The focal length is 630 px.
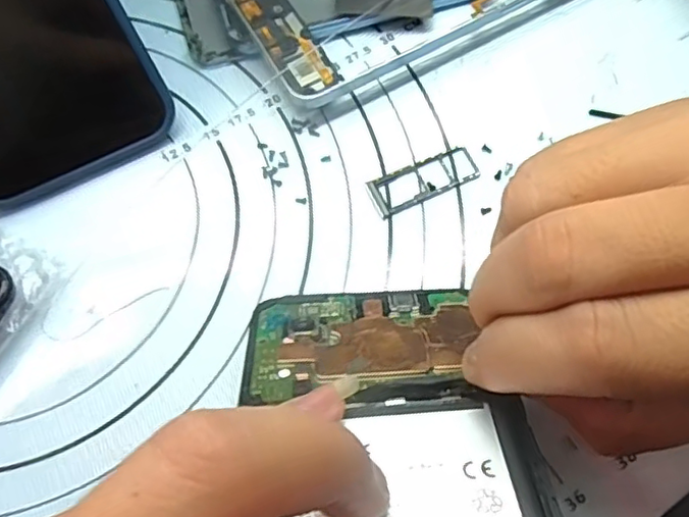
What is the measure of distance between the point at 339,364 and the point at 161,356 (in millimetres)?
66

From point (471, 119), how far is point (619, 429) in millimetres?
128

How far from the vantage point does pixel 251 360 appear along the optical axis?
178 millimetres

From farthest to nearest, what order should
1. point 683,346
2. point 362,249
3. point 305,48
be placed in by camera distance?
point 305,48, point 362,249, point 683,346

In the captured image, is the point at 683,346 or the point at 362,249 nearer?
the point at 683,346

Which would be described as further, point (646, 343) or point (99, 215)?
point (99, 215)

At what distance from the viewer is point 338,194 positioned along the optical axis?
225 millimetres

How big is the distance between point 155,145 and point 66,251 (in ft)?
0.160

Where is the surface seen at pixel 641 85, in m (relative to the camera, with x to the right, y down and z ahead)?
(0.115, -0.067, 0.232)

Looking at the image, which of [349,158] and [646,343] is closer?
[646,343]

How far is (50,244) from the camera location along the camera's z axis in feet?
0.736

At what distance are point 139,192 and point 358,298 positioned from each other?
0.300 ft

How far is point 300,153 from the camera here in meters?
0.233

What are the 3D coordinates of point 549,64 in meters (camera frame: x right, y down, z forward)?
(0.080, -0.076, 0.238)

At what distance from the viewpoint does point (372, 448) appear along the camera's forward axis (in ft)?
0.485

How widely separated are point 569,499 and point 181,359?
125mm

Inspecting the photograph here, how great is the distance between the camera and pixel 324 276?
0.695 ft

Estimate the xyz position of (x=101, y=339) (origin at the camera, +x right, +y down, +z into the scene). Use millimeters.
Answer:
(-76, 25, 211)

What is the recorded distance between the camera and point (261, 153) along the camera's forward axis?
0.234 m

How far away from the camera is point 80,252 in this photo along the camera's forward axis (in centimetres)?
22.2

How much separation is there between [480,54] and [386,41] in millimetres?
38

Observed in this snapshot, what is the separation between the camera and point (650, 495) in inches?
6.81

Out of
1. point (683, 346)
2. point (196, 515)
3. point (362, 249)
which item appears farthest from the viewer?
point (362, 249)
